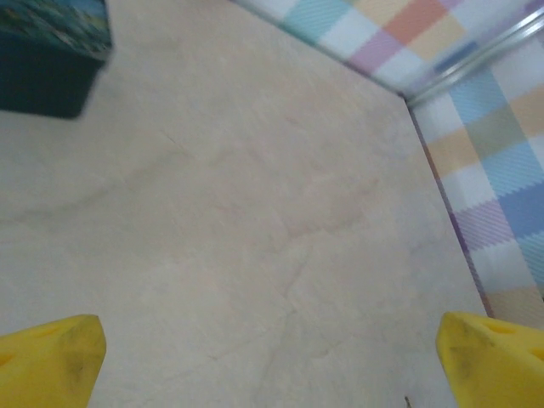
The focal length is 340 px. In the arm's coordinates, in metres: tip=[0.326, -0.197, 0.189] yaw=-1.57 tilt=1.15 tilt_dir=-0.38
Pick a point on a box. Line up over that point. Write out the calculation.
Box: at (51, 59)
Spot straight below the gripper: (94, 375)
Gap right in the picture ≈ -0.084 m
Gap up in the picture ≈ 0.160 m
Picture right, in the arm's axes = (cos(yaw), sin(yaw)) = (cos(-1.57), sin(-1.57)) = (0.001, -1.000)
Picture up, in the arm's axes = (-sin(yaw), cos(yaw)) = (1.000, 0.001)
Move = gap right · picture right + gap up · picture up = -0.084 · (0.001, -1.000) + 0.160 · (1.000, 0.001) = (0.160, 0.084) m
New position = tip + move = (0.326, -0.197) + (0.160, 0.084) = (0.486, -0.113) m
Length of the move = √(0.160² + 0.084²) = 0.181 m
Lined up already (within 0.02 m)? 0.181 ≥ 0.02, so no
